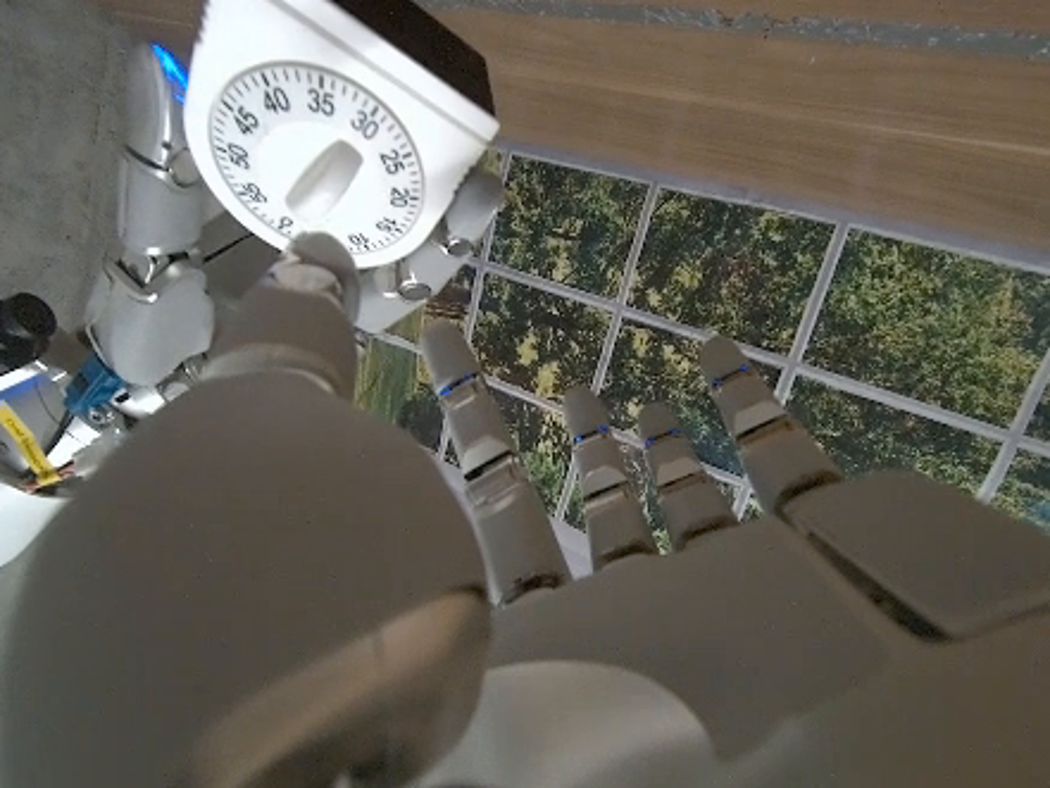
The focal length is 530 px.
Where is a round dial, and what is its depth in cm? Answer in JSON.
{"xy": [317, 158], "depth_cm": 17.2}
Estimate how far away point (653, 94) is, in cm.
41.9
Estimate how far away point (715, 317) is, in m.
0.58
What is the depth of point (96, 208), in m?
0.76
